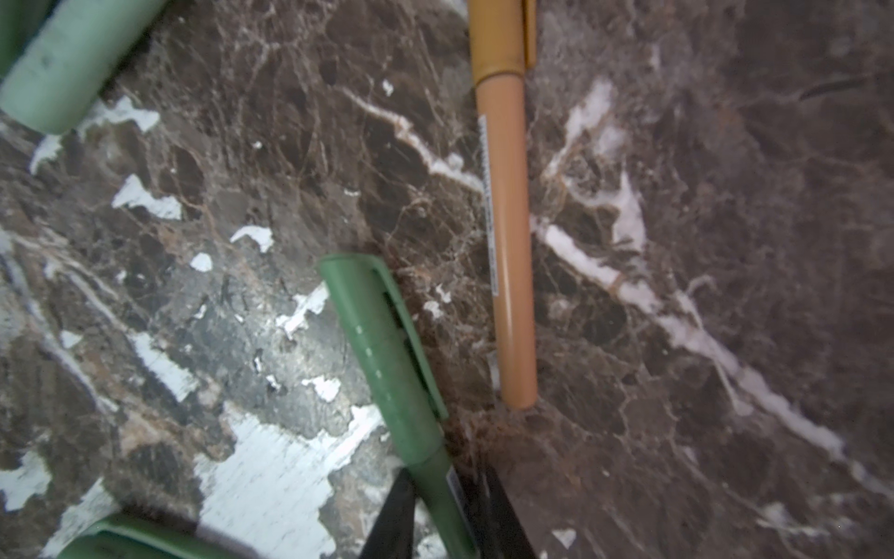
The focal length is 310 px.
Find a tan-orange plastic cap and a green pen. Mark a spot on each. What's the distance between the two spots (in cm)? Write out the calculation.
Tan-orange plastic cap: at (501, 20), depth ≈ 7.4 cm
Green pen: at (364, 294), depth ≈ 8.1 cm
Gap in the image plane ≈ 7.0 cm
Depth gap = 8.1 − 7.4 = 0.7 cm
Straight-line distance = √(gap in the image plane² + depth gap²) = √(7.0² + 0.7²) = 7.0 cm
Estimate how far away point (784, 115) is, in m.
0.083
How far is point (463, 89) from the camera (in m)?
0.086
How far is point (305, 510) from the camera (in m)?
0.102
